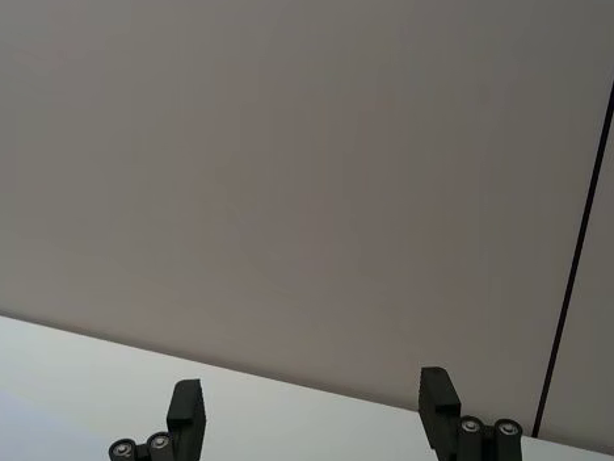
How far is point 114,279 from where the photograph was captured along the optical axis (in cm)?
54.0

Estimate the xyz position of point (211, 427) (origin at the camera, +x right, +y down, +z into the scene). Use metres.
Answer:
(-0.081, 0.167, 0.429)

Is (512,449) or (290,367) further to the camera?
(290,367)

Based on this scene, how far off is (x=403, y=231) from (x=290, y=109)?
14.2 centimetres

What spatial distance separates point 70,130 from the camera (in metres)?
0.511

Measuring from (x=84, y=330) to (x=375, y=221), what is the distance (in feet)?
1.147

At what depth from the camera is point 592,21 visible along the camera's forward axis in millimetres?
371

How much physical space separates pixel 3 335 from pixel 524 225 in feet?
1.744

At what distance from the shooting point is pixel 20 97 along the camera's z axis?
518 mm

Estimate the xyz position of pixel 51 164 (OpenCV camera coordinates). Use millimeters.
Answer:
(-261, -67, 527)

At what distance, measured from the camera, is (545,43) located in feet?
1.258

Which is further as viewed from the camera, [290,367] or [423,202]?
[290,367]

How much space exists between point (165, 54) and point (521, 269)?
0.359 meters

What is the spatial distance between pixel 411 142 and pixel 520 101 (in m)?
0.086

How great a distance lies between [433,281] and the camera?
44.6 centimetres

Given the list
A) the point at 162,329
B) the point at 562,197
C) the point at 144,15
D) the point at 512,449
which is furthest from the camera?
the point at 162,329

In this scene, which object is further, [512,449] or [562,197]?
[562,197]

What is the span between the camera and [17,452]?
0.389 meters

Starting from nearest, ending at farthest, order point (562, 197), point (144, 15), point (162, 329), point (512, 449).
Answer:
point (512, 449), point (562, 197), point (144, 15), point (162, 329)

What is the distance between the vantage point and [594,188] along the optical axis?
397mm

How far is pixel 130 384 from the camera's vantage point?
47.9 centimetres

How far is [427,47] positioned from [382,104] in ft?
0.176

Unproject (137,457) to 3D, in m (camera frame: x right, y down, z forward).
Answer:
(-0.046, 0.061, 0.135)
